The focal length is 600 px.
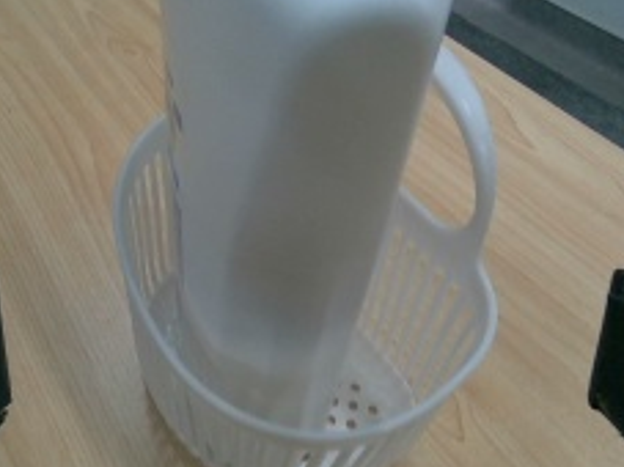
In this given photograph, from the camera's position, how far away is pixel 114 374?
0.801 feet

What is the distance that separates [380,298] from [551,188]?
0.168 meters

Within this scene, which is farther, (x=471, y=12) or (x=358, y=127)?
(x=471, y=12)

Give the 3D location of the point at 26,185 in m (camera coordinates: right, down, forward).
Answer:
(-0.154, -0.026, 0.307)

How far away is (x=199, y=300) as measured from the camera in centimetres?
15.6

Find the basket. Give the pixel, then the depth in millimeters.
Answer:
(350,405), 249 millimeters

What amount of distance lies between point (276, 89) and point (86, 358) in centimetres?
19.4

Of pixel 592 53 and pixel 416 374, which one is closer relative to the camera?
pixel 416 374

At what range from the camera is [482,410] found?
0.256 meters

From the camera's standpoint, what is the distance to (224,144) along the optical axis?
110mm

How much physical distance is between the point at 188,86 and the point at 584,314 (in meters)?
0.246

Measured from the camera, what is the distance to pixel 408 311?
21.9cm

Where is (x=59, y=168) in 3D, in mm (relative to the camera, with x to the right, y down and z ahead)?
(-140, -36, 318)

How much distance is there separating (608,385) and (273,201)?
0.062m

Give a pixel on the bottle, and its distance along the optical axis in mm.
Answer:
[295,157], 104 mm

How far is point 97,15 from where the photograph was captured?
42.1 cm

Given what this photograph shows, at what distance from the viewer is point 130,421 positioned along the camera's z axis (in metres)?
0.232

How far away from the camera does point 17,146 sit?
0.326m

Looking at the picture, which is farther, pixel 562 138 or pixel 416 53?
pixel 562 138
